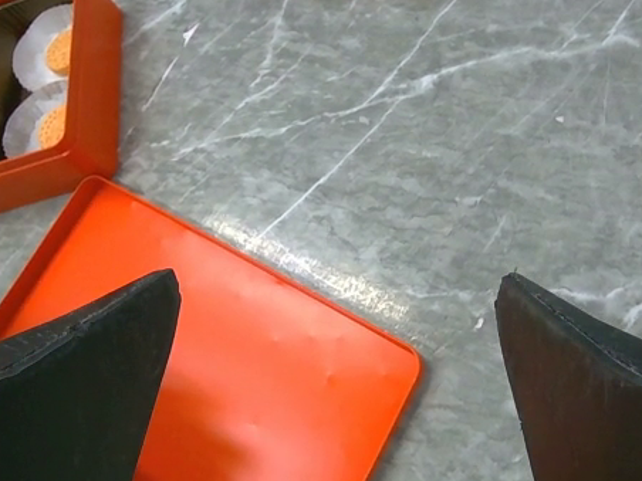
<question>How should the gripper move sideways to get away from the flat orange lid at (243, 403): to the left or to the right?</question>
<answer>right</answer>
<question>Moving forward 80 millimeters, would the gripper's fingertips stop short of the flat orange lid at (243, 403)?</question>
<answer>no</answer>
